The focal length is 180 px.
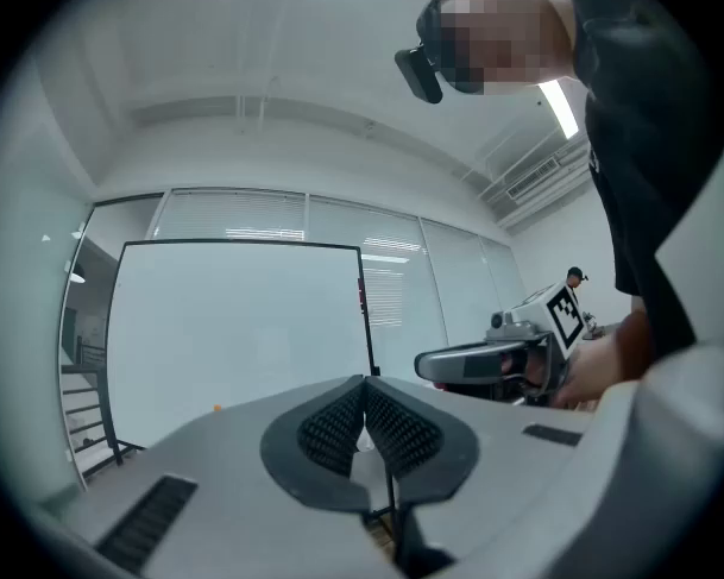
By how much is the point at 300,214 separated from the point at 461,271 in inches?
66.89

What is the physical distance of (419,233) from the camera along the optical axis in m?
1.687

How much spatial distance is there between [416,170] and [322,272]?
217.4 cm

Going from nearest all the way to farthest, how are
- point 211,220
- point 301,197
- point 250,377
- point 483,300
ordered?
point 250,377 < point 211,220 < point 301,197 < point 483,300

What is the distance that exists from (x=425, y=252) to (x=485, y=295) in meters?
1.006

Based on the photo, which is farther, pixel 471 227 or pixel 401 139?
pixel 471 227

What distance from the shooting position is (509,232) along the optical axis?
2827 mm

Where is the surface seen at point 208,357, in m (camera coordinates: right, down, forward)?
(-0.582, 0.258, 0.536)

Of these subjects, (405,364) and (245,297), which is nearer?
(245,297)

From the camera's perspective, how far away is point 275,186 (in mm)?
1203

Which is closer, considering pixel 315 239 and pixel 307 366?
pixel 307 366

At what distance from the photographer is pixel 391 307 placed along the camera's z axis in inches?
52.14

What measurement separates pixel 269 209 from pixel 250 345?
1.019 m

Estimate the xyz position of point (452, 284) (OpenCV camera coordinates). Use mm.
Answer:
(906, -47, 1683)

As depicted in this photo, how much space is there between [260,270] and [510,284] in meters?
3.123

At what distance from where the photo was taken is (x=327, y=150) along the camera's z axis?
1.557 m

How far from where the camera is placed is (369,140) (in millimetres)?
1886

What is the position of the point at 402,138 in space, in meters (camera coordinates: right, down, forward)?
(0.516, -1.949, 1.871)

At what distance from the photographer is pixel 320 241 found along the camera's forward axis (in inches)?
49.55

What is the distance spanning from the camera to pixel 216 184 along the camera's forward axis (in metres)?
1.023

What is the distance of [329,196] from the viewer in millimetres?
1371

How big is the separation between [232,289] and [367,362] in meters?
0.648

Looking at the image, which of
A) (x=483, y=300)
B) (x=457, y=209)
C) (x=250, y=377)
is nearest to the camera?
(x=250, y=377)
